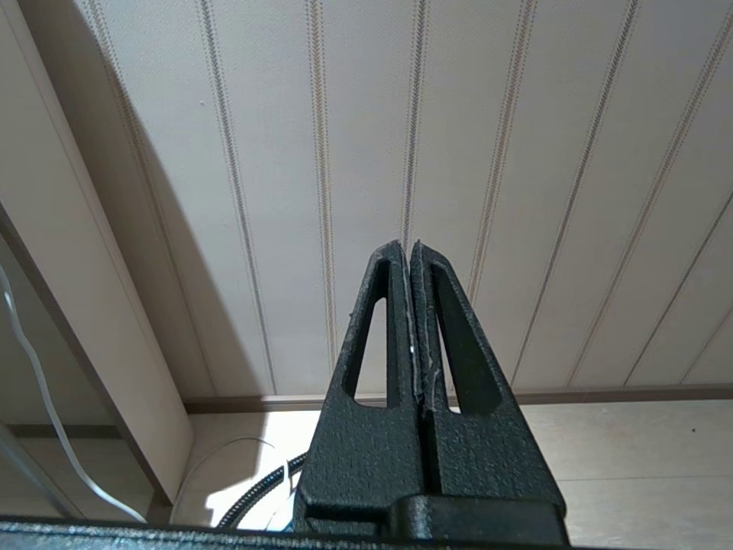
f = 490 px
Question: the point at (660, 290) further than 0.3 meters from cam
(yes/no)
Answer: yes

